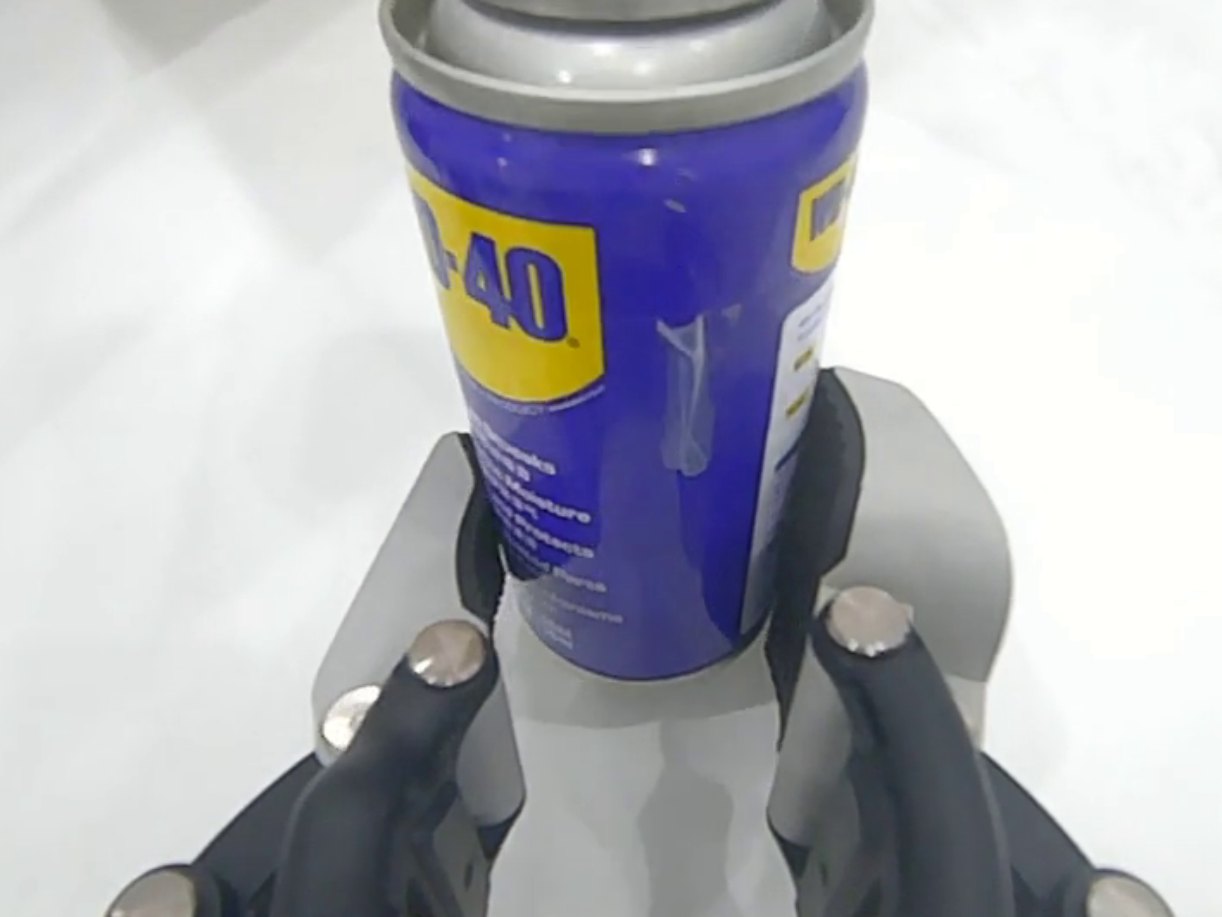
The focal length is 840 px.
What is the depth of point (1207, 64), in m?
0.18
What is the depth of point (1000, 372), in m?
0.16
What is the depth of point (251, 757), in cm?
14.6
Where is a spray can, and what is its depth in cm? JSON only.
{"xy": [630, 35], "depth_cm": 6.4}
